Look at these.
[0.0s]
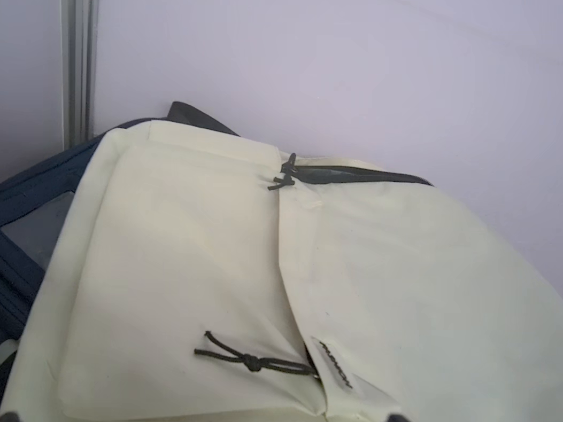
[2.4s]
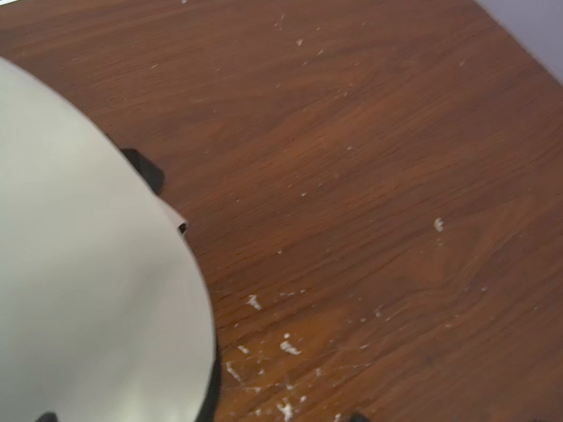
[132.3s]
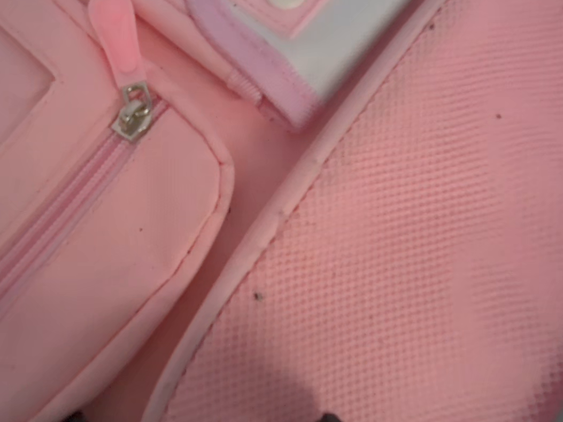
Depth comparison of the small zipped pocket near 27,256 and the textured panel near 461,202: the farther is the textured panel.
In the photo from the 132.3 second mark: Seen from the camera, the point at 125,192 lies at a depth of 0.089 m.
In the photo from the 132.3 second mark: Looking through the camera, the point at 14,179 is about 0.083 m away.
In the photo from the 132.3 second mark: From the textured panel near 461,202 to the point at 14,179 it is 0.131 m.
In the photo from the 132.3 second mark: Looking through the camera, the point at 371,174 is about 0.113 m away.
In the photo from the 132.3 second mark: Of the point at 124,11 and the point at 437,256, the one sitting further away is the point at 437,256.
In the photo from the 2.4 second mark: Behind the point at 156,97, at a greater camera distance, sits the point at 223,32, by 0.051 m.
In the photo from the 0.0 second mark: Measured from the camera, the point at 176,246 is 0.263 m away.
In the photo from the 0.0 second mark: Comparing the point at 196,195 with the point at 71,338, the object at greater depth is the point at 196,195.
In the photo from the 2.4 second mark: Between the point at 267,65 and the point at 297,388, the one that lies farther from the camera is the point at 267,65.
